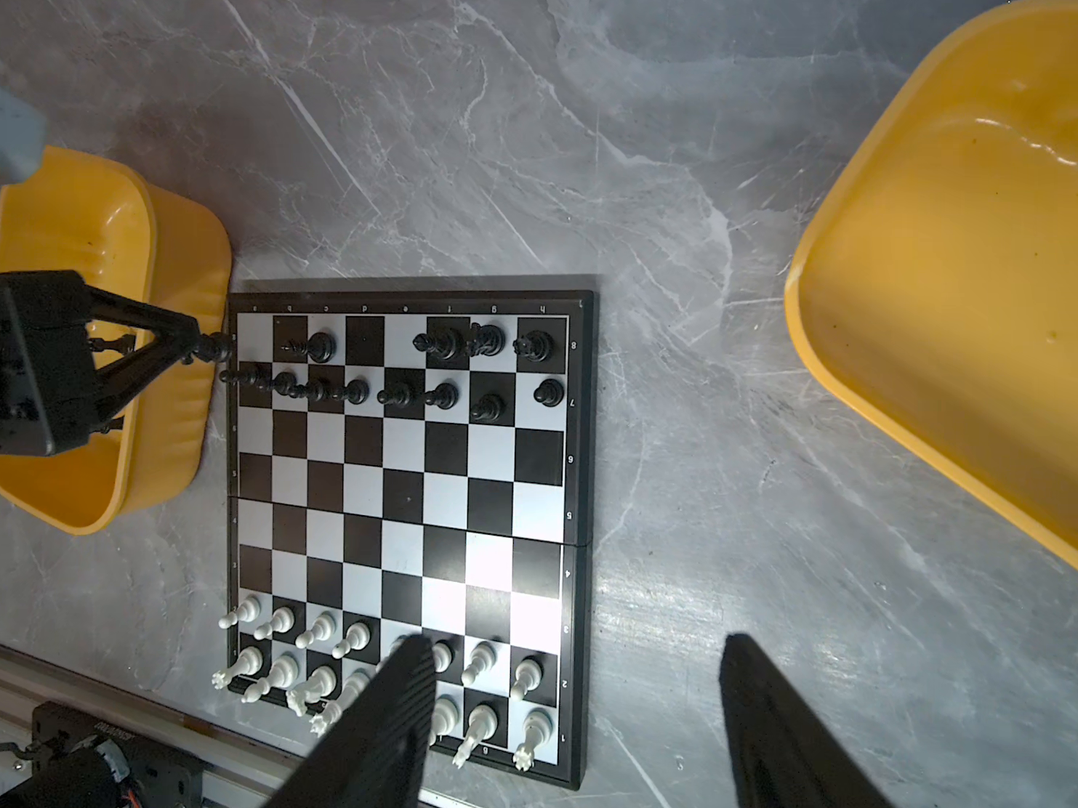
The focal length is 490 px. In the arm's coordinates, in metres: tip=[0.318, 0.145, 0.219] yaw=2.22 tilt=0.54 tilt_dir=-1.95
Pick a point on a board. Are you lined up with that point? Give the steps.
Board: at (411, 519)
Where the gripper would land: (675, 464)
Offset right in the picture ≈ -0.171 m
Offset up in the picture ≈ -0.038 m
Picture right, in the arm's axes = (cos(yaw), sin(yaw)) = (cos(2.22), sin(2.22)) = (-0.605, 0.797)
Picture up, in the arm's axes = (-sin(yaw), cos(yaw)) = (-0.797, -0.605)
Move = offset right × picture right + offset up × picture up = -0.171 × (-0.605, 0.797) + (-0.038) × (-0.797, -0.605) = (0.134, -0.113) m
New position = tip + move = (0.318, 0.145) + (0.134, -0.113) = (0.452, 0.032) m
Distance to move = √(0.134² + (-0.113)²) = 0.175 m
Lined up (within 0.02 m)? 0.175 ≥ 0.02, so no
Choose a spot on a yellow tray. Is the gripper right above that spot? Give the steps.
Yellow tray: at (1040, 277)
Where the gripper would land: (675, 464)
Offset right in the picture ≈ 0.174 m
Offset up in the picture ≈ 0.094 m
Picture right, in the arm's axes = (cos(yaw), sin(yaw)) = (cos(2.22), sin(2.22)) = (-0.605, 0.797)
Picture up, in the arm's axes = (-sin(yaw), cos(yaw)) = (-0.797, -0.605)
Move = offset right × picture right + offset up × picture up = 0.174 × (-0.605, 0.797) + 0.094 × (-0.797, -0.605) = (-0.180, 0.082) m
New position = tip + move = (0.318, 0.145) + (-0.180, 0.082) = (0.138, 0.227) m
Distance to move = √((-0.180)² + 0.082²) = 0.198 m
Lined up (within 0.02 m)? 0.198 ≥ 0.02, so no
